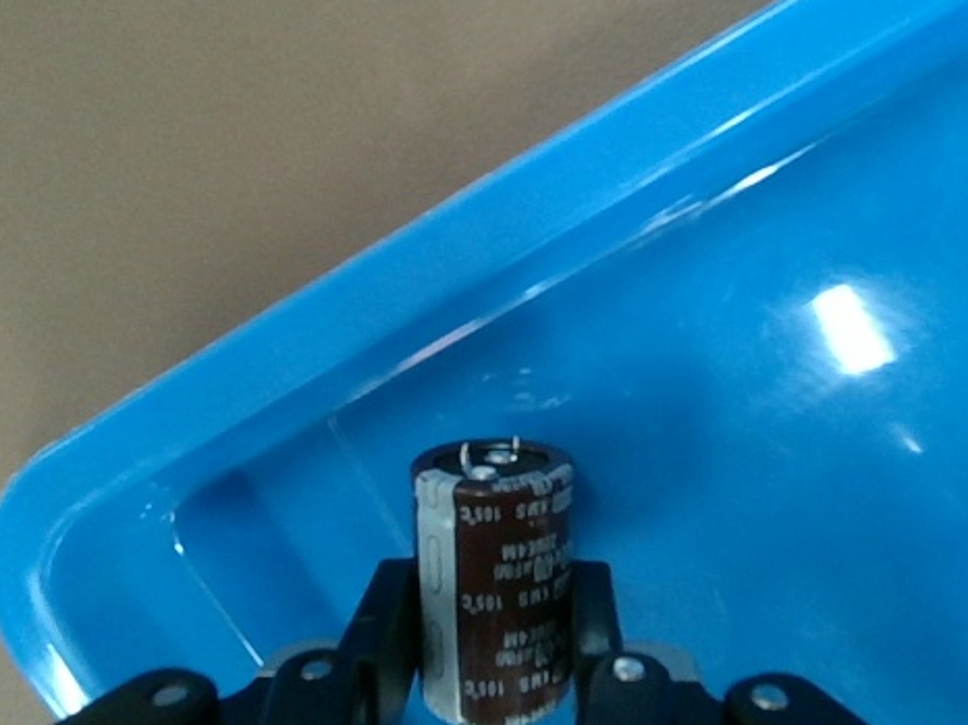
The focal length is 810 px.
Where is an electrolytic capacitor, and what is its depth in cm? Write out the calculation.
Position in the image: (495, 553)
Endpoints: (418, 584), (568, 584)
Apparent size = 568 − 418 = 150 px
True size ≈ 2.7 cm
Distance from the camera = focal length × true size / apparent size = 810 × 2.7 / 150 = 14.6 cm
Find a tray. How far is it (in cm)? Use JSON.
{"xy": [869, 451], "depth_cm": 16.5}
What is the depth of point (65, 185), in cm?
17.1
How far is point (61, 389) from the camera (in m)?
0.182
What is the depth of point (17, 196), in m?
0.172
